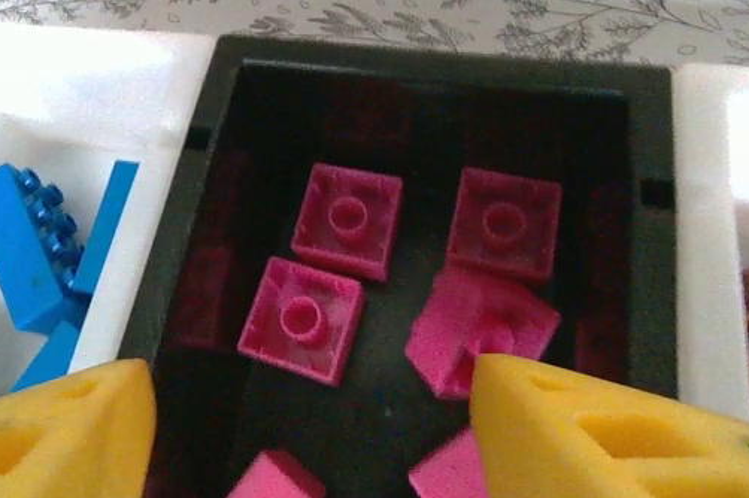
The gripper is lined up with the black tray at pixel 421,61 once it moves 0.030 m right and 0.031 m up.
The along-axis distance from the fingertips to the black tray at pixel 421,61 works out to 0.083 m.
